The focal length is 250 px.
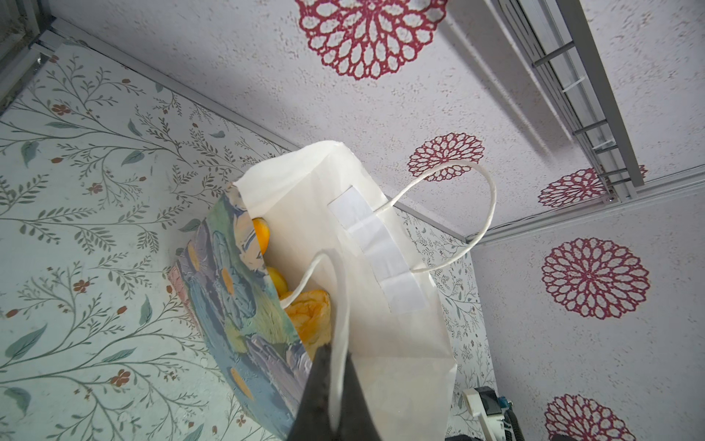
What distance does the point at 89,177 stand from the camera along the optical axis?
315 mm

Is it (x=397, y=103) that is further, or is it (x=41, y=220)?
(x=397, y=103)

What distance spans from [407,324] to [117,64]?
20.97 inches

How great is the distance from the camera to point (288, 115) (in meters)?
0.502

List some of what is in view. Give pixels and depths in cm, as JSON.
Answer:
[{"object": "paper bag", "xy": [236, 305], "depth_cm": 18.7}]

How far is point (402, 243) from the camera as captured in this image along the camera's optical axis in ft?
0.761

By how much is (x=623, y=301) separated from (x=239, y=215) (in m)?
0.974

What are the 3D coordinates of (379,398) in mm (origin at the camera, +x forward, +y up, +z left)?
(222, -152, -42)

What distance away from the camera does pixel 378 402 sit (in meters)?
0.219

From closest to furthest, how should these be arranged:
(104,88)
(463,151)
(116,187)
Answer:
1. (116,187)
2. (104,88)
3. (463,151)

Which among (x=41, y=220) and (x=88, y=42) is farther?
(x=88, y=42)

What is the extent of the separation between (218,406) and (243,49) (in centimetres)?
48.9

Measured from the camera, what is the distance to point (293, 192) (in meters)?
0.277

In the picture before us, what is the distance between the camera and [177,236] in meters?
0.354

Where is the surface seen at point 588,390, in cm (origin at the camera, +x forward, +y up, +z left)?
(64.3, -42.0, -67.4)

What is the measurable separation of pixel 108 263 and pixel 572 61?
67.8 centimetres

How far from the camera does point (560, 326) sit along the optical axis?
714 millimetres

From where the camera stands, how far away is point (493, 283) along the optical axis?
873 millimetres
